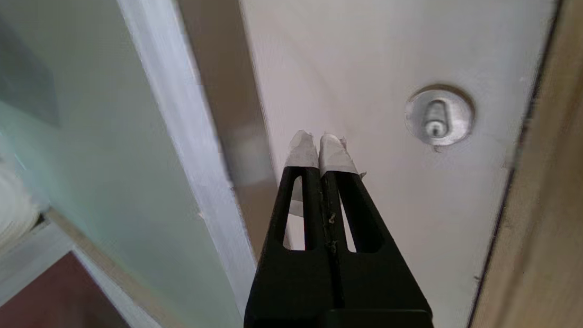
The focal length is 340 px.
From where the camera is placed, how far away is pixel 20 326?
617 mm

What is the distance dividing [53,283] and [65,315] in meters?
0.083

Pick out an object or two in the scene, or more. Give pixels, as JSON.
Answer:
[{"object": "round silver lock", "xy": [440, 115]}]

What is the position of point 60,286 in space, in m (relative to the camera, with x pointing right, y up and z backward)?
(-0.452, -0.241, -0.663)

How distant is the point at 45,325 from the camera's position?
65.4 cm

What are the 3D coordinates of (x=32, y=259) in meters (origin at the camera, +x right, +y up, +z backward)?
(-0.466, -0.171, -0.606)

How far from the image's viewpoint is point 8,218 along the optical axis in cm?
57.6

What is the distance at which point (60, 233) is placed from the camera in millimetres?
634

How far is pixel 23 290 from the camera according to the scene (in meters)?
0.607

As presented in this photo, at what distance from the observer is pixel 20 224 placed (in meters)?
0.594

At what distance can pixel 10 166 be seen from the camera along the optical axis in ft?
1.801

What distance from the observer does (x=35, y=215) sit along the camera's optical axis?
606mm
